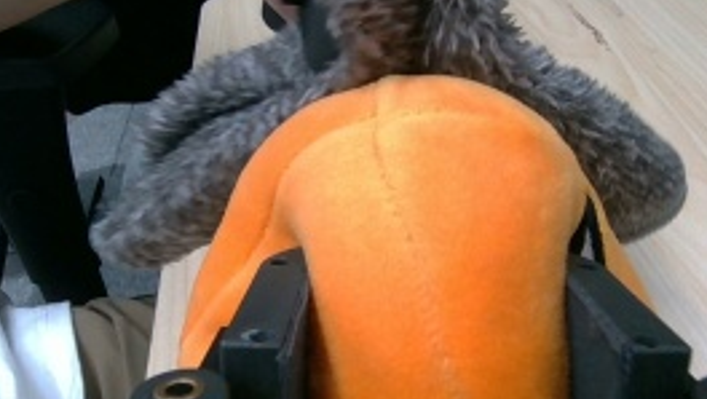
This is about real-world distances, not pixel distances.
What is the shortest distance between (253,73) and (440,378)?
10.5 cm

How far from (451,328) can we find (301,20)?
82 mm

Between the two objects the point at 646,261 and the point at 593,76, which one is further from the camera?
the point at 593,76

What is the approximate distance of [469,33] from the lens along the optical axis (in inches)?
4.54

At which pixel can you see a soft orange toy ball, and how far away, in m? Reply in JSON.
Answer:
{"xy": [432, 330], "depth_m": 0.078}

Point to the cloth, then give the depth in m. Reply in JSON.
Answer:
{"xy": [424, 282], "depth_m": 0.080}

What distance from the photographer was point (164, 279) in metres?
0.27

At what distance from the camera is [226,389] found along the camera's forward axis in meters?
0.07

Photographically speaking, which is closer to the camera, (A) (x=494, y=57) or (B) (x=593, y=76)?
(A) (x=494, y=57)

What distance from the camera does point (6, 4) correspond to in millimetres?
370

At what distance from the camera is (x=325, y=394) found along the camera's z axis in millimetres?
82

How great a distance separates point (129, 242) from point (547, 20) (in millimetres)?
326

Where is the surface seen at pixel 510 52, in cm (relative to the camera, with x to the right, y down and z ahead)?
(3.2, -3.0, 12.0)

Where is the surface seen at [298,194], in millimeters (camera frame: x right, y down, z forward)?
(-9, -1, 92)

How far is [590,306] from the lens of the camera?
79 millimetres

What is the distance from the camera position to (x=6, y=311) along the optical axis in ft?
1.20

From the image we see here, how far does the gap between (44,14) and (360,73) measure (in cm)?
35.2

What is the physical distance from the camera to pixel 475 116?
0.290 ft

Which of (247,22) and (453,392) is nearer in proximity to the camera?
(453,392)
